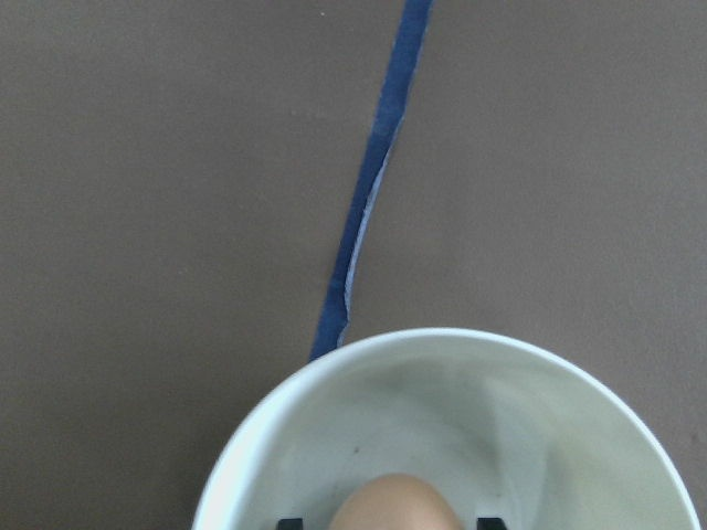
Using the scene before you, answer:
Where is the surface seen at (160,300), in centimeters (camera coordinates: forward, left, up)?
(18.0, 6.8, -1.1)

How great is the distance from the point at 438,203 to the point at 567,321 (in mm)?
59

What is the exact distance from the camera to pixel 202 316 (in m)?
0.18

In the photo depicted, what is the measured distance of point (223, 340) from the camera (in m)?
0.18

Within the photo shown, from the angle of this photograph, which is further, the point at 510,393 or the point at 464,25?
the point at 464,25

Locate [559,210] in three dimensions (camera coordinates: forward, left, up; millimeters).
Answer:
(175, -70, 20)

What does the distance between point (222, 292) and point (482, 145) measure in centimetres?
10.4

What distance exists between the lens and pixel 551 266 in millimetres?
173

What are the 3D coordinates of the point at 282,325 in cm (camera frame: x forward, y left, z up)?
(17.7, 2.5, -2.0)

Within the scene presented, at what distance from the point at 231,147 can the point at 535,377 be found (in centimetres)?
12.7

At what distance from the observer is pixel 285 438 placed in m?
0.16

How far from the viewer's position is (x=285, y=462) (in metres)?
0.16

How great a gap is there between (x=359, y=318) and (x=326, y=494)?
2.28 inches

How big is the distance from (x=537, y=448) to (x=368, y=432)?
54 mm

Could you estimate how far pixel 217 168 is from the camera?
0.18 metres

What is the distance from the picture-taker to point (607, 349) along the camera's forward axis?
0.17m

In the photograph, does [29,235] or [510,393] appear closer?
[510,393]

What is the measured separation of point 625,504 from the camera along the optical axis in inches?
5.47

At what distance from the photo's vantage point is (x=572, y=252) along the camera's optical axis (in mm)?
173

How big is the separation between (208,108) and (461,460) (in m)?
0.15
